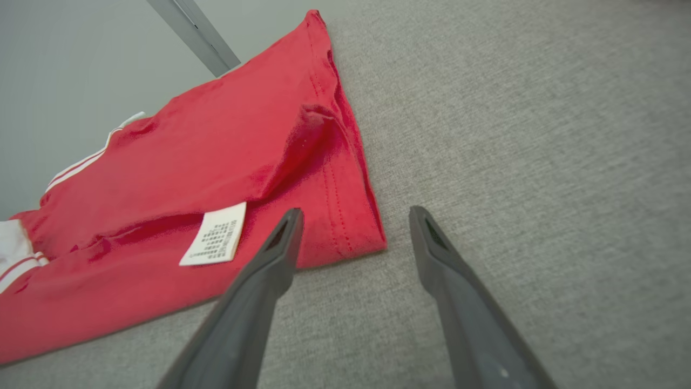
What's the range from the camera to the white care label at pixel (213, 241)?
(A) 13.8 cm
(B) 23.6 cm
A
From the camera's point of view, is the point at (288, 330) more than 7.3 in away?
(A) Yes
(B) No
B
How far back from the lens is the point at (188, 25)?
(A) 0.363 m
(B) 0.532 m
B
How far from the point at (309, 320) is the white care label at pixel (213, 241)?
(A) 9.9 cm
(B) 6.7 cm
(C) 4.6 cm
B
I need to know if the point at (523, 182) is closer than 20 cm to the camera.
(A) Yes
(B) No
A
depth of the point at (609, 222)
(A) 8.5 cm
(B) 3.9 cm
A
